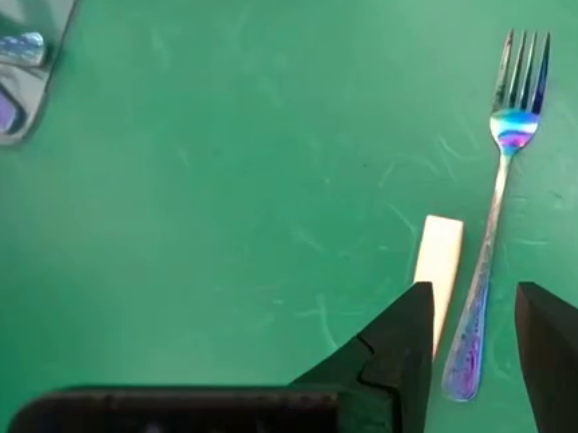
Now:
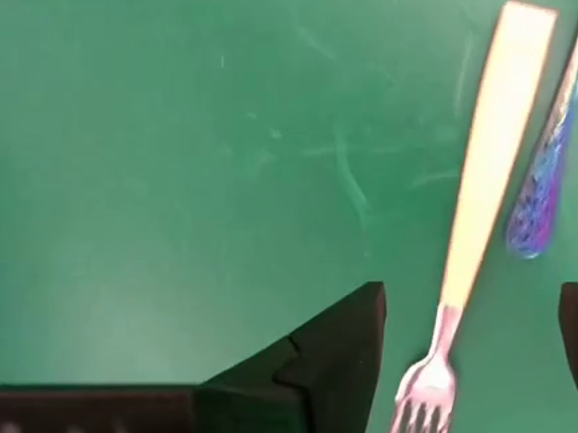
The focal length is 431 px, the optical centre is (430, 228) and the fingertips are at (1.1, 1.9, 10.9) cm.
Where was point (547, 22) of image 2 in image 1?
[457, 226]
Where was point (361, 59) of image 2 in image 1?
[337, 250]
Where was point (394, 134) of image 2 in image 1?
[358, 303]
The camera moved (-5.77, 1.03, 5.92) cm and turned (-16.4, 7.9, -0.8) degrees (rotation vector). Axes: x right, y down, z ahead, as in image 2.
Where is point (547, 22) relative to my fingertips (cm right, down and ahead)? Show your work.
Match in image 1: (457, 226)
Lens distortion: small
Corrected for the turn = (457, 226) rotated by (16.4, -7.9, 0.8) degrees = (398, 99)
Disparity in x = 398 - 547 = -149 px
Pixels from centre = 398 - 430 = -32 px
Depth = (focal length * move right - pixels from centre * move ahead) / disparity = (431 * (-5.77) - (-32) * 5.92) / (-149) = (-2486.87 - (-189.44)) / (-149) = -2297.43 / (-149) = 15.4 cm
Right of the camera = (x - centre x) * depth / focal length = (547 - 430) * 15.4 / 431 = 4.2 cm
Down from the camera = (y - centre y) * depth / focal length = (22 - 228) * 15.4 / 431 = -7.4 cm
From the fingertips = (right, down, depth) - fingertips = (4.2, -7.4, 15.4) - (1.1, 1.9, 10.9) = (3.1, -9.3, 4.5) cm
Is that point where the fingertips would close? no
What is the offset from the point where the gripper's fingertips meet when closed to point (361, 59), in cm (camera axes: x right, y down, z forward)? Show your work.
Match in image 1: (337, 250)
Lens distortion: small
Corrected for the turn = (337, 250) rotated by (16.4, -7.9, 0.8) degrees = (269, 121)
Disparity in x = 269 - 361 = -92 px
Pixels from centre = 269 - 430 = -161 px
Depth = (focal length * move right - pixels from centre * move ahead) / disparity = (431 * (-5.77) - (-161) * 5.92) / (-92) = (-2486.87 - (-953.12)) / (-92) = -1533.75 / (-92) = 16.7 cm
Right of the camera = (x - centre x) * depth / focal length = (361 - 430) * 16.7 / 431 = -2.7 cm
Down from the camera = (y - centre y) * depth / focal length = (59 - 228) * 16.7 / 431 = -6.5 cm
From the fingertips = (right, down, depth) - fingertips = (-2.7, -6.5, 16.7) - (1.1, 1.9, 10.9) = (-3.8, -8.4, 5.8) cm
Is that point where the fingertips would close? no
